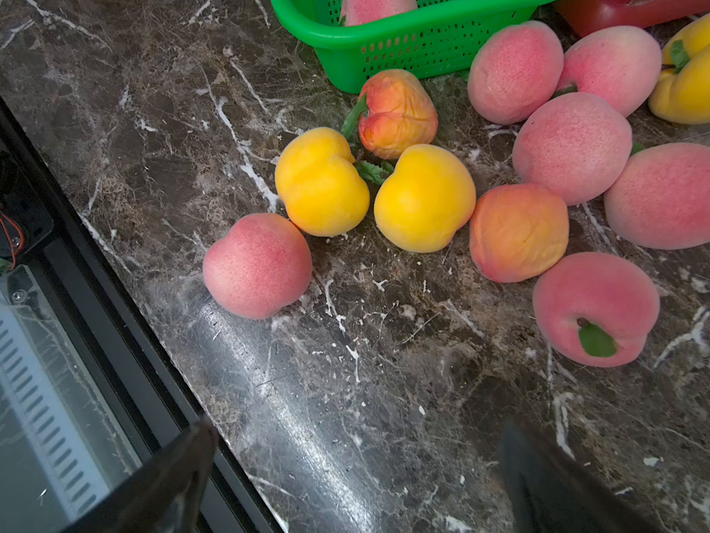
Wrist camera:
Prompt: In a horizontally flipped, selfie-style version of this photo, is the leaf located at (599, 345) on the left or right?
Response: left

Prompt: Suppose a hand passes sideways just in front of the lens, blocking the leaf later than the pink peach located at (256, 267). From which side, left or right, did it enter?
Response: left

